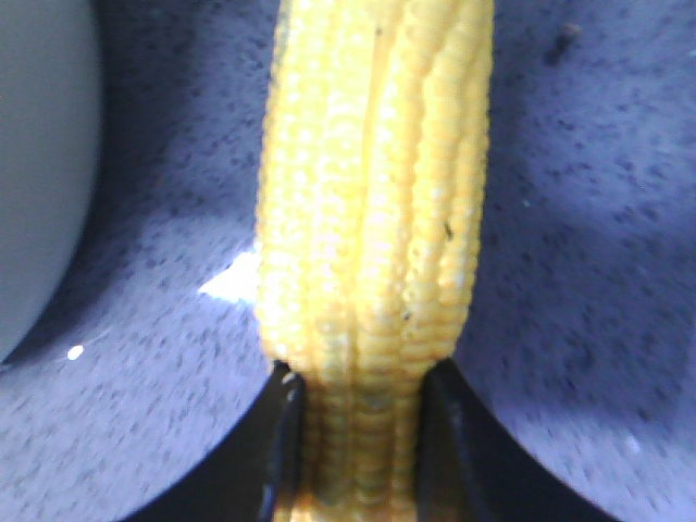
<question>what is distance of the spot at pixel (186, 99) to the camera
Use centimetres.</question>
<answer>16.5 centimeters</answer>
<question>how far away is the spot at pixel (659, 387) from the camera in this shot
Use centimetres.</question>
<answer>14.8 centimeters</answer>
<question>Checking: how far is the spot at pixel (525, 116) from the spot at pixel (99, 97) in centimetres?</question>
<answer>12.4 centimeters</answer>
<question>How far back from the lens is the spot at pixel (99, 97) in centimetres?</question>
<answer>16.0 centimeters</answer>
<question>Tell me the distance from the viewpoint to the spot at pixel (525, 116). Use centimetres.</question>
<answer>14.6 centimeters</answer>
